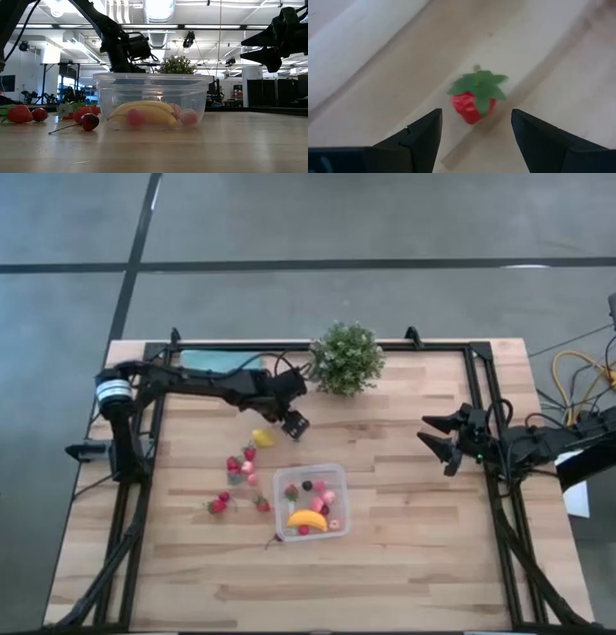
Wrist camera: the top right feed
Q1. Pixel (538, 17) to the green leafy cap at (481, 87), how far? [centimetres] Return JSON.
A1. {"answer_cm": 8.7}

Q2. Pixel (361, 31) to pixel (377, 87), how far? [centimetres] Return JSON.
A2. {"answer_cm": 4.4}

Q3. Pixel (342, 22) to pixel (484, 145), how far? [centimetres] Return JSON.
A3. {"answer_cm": 14.4}

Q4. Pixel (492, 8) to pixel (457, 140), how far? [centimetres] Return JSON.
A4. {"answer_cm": 11.4}

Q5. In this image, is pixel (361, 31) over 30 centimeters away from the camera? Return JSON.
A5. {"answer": false}

